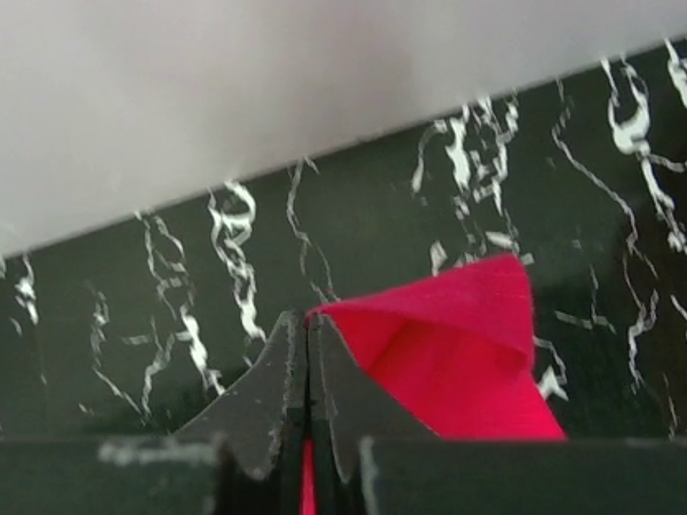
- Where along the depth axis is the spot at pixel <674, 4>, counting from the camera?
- 31 centimeters
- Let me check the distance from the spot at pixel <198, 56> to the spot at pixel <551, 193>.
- 19 centimeters
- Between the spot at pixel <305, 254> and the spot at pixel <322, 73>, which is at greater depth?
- the spot at pixel <305, 254>
